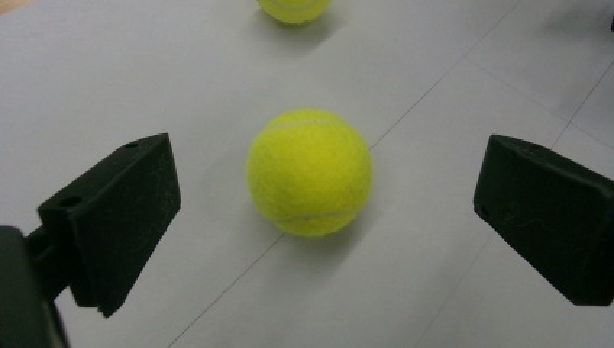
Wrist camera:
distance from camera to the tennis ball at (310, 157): 0.14 m.
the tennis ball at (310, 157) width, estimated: 0.06 m.
